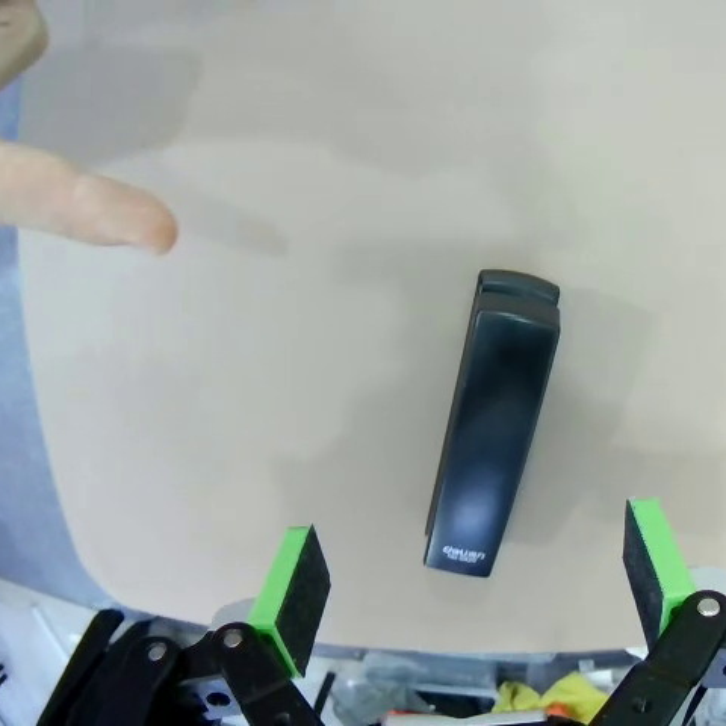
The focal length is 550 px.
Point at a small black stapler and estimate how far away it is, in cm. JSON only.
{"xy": [493, 422], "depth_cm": 18.2}
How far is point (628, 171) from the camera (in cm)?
20.2
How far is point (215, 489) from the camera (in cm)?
25.7
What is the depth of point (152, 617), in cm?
144.7
